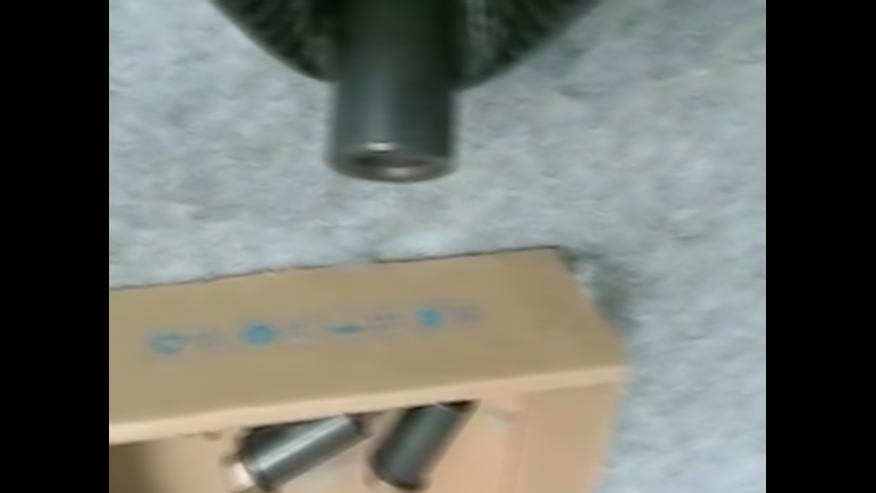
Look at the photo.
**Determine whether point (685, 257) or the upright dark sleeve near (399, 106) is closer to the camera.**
upright dark sleeve near (399, 106)

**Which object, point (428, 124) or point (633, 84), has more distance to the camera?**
point (633, 84)

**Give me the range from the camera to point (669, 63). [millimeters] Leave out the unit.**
210

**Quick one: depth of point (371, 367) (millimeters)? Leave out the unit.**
188

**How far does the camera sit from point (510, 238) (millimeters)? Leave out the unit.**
232

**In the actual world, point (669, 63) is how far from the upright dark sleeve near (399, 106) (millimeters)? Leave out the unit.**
125

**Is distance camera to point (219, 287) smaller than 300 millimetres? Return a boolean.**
True

